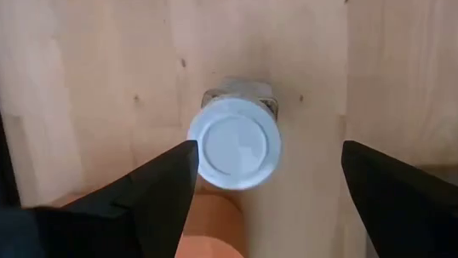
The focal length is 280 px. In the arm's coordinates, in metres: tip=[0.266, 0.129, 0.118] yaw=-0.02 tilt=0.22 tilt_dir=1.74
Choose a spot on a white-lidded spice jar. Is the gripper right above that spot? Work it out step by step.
White-lidded spice jar: at (233, 140)
Spot straight below the gripper: (270, 143)
Error right in the image ≈ -0.017 m
Error up in the image ≈ 0.001 m
Image right, in the arm's axes = (cos(yaw), sin(yaw)) = (cos(-0.02), sin(-0.02)) = (1.000, -0.020)
Image up, in the arm's axes = (-sin(yaw), cos(yaw)) = (0.020, 1.000)
Move = error right × image right + error up × image up = -0.017 × (1.000, -0.020) + 0.001 × (0.020, 1.000) = (-0.017, 0.001) m
Goal = tip + move = (0.266, 0.129) + (-0.017, 0.001) = (0.249, 0.130) m
Length of the move = √((-0.017)² + 0.001²) = 0.017 m
Lined up (within 0.02 m)? 0.017 < 0.02, so yes
